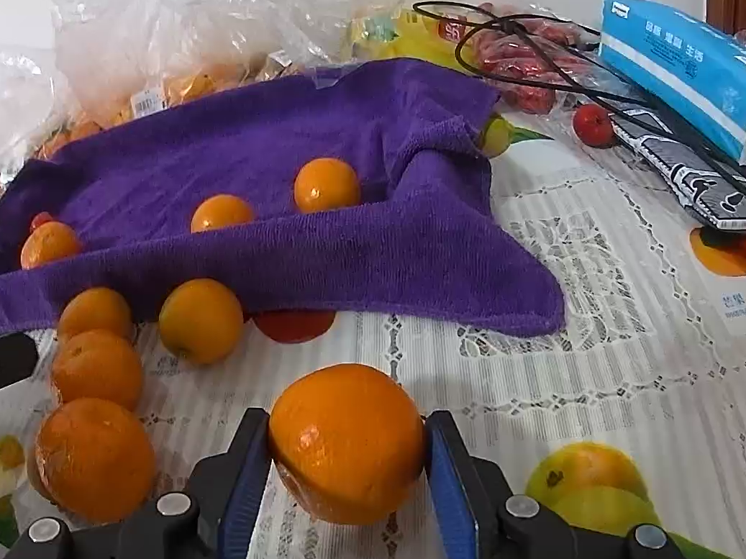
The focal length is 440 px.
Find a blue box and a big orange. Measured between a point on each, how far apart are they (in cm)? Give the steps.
Blue box: pixel (677, 39), depth ≈ 18.3 cm
Big orange: pixel (345, 432), depth ≈ 10.2 cm
Gap across the image ≈ 29.1 cm
Depth gap = 18.3 - 10.2 = 8.1 cm
Distance = sqrt(gap across the image^2 + depth gap^2) = sqrt(29.1^2 + 8.1^2) = 30.2 cm
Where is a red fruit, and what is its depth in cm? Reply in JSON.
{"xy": [593, 124], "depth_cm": 22.7}
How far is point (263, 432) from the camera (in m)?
0.108
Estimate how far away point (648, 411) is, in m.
0.121
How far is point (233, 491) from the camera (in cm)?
8.1
